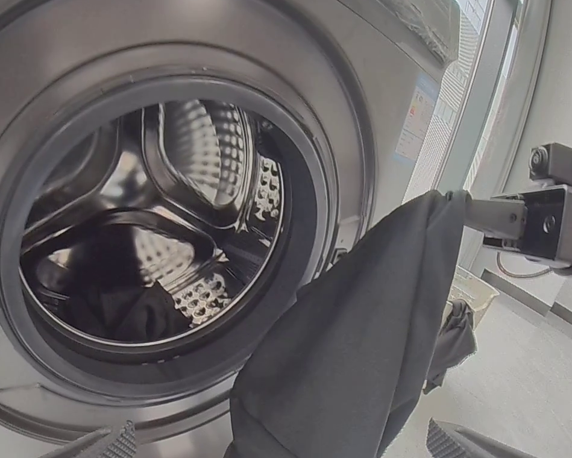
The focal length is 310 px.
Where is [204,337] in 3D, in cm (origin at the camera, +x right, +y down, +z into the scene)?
(-10.7, 14.0, 38.4)

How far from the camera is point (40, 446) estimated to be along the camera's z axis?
0.203 m

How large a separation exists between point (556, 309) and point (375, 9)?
286.7 centimetres

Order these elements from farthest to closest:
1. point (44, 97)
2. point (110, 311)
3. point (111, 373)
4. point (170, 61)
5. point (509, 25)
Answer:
point (509, 25), point (110, 311), point (111, 373), point (170, 61), point (44, 97)

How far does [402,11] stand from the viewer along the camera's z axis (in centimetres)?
27.6

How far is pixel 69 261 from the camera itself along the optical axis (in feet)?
1.506

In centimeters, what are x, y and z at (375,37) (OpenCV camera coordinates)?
(8.6, -18.5, 27.5)

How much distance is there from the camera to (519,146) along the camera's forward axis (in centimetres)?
194.9

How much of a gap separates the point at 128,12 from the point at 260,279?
335mm

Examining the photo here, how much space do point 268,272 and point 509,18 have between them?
2.428m

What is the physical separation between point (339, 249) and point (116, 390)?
298 mm

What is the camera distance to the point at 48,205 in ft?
1.305

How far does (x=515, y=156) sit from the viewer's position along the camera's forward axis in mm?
1969

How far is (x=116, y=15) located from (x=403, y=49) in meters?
0.276

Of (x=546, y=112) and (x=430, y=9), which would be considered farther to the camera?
(x=546, y=112)

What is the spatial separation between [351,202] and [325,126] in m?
0.106

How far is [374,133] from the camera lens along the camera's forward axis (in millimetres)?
332

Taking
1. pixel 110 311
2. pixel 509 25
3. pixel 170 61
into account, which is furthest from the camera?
pixel 509 25

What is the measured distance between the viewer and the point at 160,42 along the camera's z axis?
0.184m

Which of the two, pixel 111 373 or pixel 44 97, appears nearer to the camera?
pixel 44 97

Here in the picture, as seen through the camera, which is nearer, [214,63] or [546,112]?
[214,63]

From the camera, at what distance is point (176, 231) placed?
1.860ft

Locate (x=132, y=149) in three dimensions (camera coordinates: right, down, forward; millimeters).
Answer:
(-229, -125, 443)
